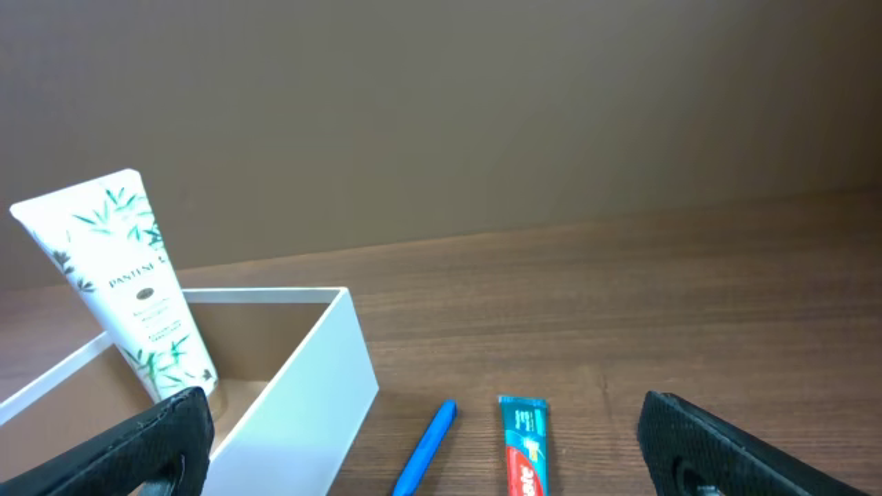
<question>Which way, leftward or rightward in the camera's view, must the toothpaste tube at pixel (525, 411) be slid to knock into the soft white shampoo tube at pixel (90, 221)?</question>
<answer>leftward</answer>
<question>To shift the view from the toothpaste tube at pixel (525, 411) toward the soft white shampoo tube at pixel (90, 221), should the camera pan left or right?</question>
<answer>left</answer>
